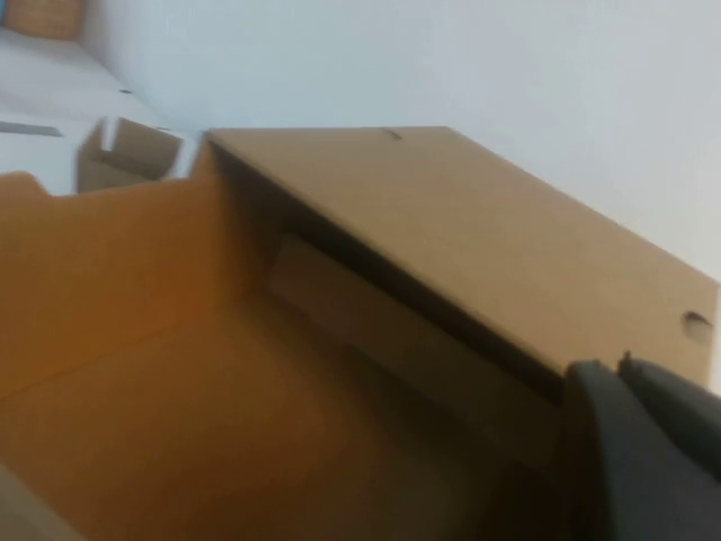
Point column 416, row 52 vs point column 637, row 52, which is nearer the lens? point column 637, row 52
which is deeper point column 629, row 186 or point column 400, row 338 point column 629, row 186
If I'm looking through this camera, how far away is point column 551, row 446 (mm)? Just the number. 443
Which is the far one, point column 428, row 53 or point column 514, row 427? point column 428, row 53
How far apart are point column 514, row 427 and point column 400, row 338 in real space, point to point (mm)? Just the number. 97
